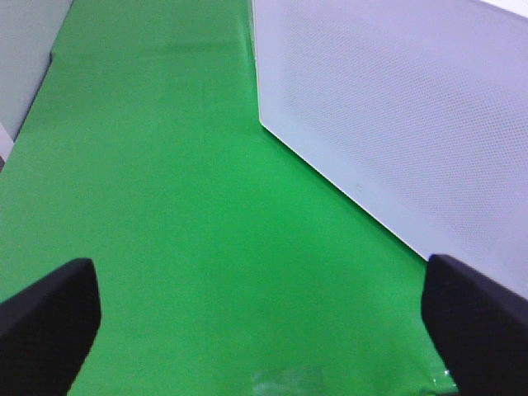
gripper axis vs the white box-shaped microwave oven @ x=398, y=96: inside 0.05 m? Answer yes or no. no
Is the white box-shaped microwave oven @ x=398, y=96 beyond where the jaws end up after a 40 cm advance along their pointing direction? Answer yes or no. no
